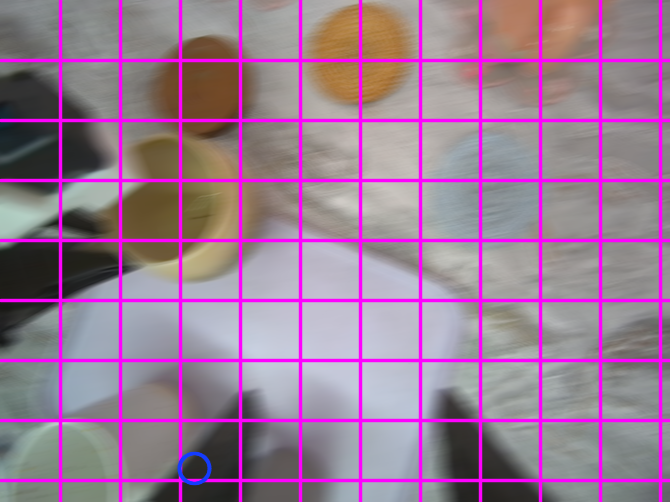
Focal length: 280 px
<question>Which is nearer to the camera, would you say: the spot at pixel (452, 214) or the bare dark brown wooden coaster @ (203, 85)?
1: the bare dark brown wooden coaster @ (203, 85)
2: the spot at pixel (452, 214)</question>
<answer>2: the spot at pixel (452, 214)</answer>
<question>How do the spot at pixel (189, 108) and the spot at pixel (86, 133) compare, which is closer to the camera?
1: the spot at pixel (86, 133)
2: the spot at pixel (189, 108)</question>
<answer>1: the spot at pixel (86, 133)</answer>
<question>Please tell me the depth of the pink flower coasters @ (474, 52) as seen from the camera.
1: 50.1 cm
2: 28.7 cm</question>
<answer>2: 28.7 cm</answer>
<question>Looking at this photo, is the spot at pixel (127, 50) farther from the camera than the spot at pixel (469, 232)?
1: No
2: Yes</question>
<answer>2: Yes</answer>
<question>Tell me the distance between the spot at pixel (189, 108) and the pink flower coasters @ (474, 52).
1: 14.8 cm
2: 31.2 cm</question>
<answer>2: 31.2 cm</answer>
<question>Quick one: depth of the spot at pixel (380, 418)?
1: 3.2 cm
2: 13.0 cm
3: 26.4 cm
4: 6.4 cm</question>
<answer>3: 26.4 cm</answer>
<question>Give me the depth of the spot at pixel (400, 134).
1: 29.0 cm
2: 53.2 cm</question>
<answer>1: 29.0 cm</answer>
